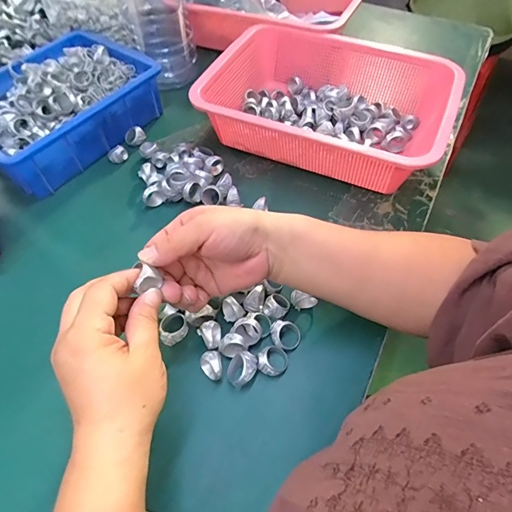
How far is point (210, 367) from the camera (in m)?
0.32
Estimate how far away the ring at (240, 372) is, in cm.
32.9
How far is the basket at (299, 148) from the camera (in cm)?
49.5
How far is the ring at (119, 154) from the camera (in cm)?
49.8
